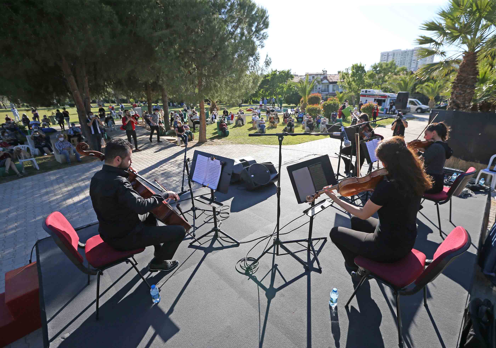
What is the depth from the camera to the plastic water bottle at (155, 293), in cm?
275.2
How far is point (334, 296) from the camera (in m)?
2.635
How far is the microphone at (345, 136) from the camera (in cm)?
330.3
